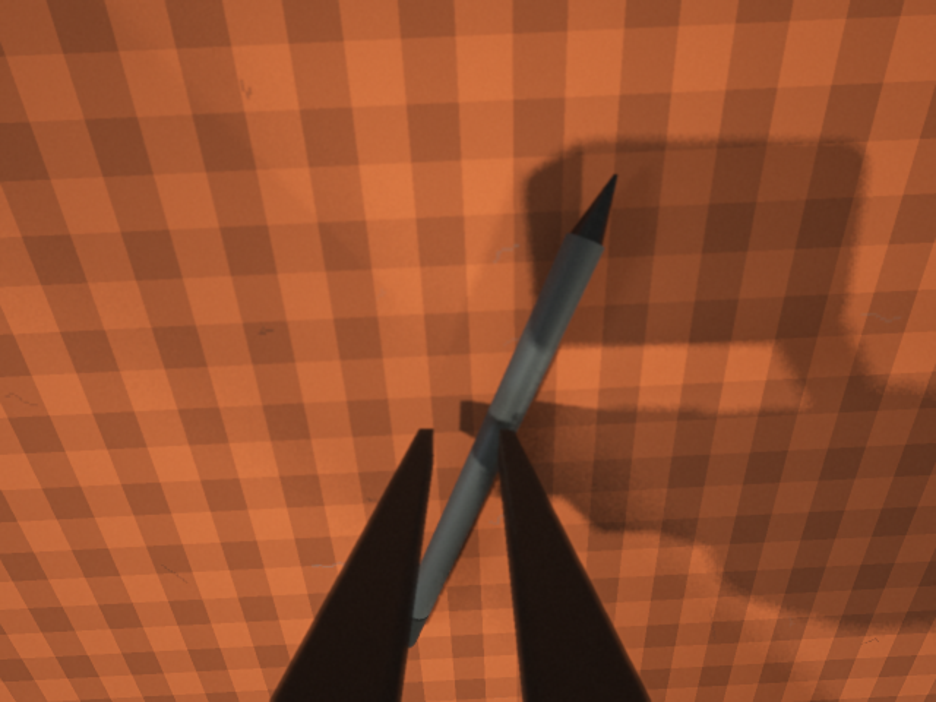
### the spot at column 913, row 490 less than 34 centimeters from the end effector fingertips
Yes

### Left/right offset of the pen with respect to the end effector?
1 centimeter right

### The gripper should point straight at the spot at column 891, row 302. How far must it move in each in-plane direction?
10 centimeters right, 3 centimeters up

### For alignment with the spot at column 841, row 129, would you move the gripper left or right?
Right

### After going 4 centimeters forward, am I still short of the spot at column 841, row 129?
No

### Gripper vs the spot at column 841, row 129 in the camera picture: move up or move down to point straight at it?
Up

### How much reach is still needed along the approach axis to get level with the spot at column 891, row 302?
2 centimeters

